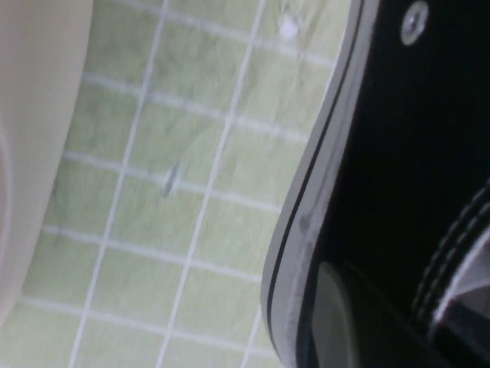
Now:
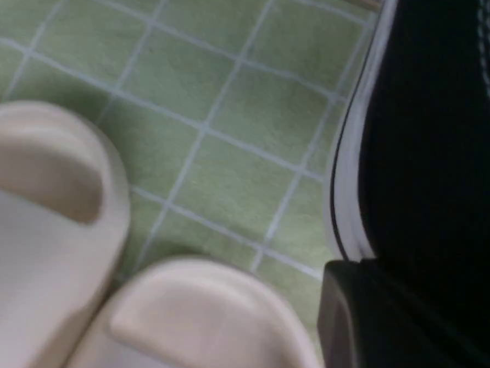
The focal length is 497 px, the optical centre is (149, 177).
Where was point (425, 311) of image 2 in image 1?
on the gripper
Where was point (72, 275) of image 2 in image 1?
out of view
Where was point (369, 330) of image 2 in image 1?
on the gripper
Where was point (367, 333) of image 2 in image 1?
on the gripper
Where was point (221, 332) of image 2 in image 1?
out of view
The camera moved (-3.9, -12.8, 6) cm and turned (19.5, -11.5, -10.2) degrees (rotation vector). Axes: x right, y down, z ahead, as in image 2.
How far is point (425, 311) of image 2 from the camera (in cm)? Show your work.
Match in image 1: it moves with the camera, so can't triangulate
Estimated depth ≈ 8.1 cm
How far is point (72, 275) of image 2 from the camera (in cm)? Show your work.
Match in image 1: out of view, so can't triangulate
Estimated depth ≈ 19.1 cm
